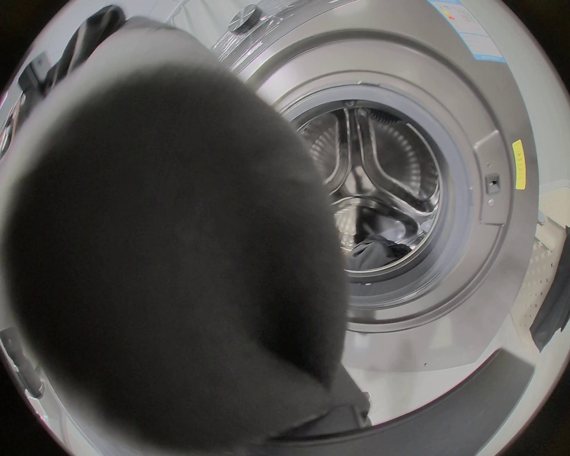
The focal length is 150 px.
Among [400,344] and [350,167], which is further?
[350,167]

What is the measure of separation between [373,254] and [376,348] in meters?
0.216

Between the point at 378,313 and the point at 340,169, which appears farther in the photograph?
the point at 340,169

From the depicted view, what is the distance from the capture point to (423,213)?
359 millimetres

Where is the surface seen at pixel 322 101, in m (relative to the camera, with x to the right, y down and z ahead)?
(0.042, -0.144, 0.143)

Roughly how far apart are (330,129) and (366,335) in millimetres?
534

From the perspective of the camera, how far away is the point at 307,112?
6.30 inches

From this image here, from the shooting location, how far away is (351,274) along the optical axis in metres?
0.299

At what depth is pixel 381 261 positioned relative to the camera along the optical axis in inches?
12.08

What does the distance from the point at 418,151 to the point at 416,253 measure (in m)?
0.300

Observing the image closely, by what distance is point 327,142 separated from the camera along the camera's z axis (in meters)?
0.421

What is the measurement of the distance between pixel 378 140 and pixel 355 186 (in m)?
0.148

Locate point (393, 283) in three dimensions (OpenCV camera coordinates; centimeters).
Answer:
(18.0, 9.4, 21.7)

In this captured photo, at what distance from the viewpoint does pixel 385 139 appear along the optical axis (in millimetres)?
343

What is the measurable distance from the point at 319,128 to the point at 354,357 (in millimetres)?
646

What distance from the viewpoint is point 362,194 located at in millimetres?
423

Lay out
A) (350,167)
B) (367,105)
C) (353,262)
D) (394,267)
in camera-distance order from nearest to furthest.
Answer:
(367,105), (394,267), (353,262), (350,167)

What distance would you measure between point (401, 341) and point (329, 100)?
413mm

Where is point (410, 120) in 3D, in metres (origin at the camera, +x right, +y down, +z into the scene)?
(0.130, -0.112, 0.112)

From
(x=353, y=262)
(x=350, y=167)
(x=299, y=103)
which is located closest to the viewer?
(x=299, y=103)

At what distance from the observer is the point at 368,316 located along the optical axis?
0.235 m

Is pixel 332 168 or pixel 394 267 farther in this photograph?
pixel 332 168

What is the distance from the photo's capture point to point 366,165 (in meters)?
0.379
